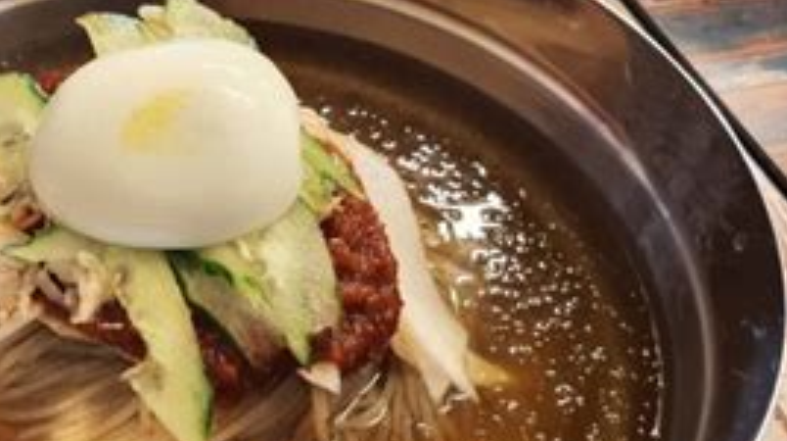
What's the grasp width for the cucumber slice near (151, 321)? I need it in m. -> 0.018 meters.
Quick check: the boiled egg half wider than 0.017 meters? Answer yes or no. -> Yes.
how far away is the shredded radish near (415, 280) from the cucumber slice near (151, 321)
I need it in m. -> 0.068 meters.
